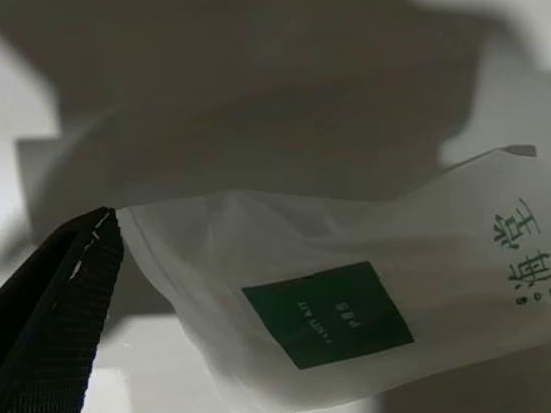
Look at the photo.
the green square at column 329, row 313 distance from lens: 5.2 in
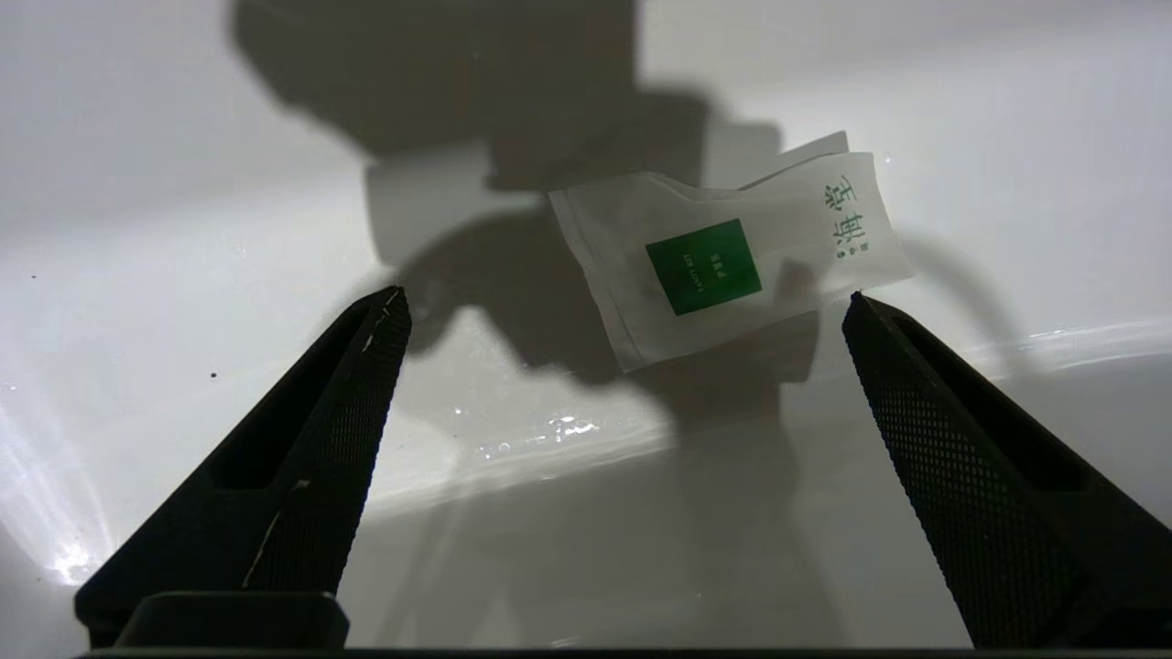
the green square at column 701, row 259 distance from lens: 6.9 in
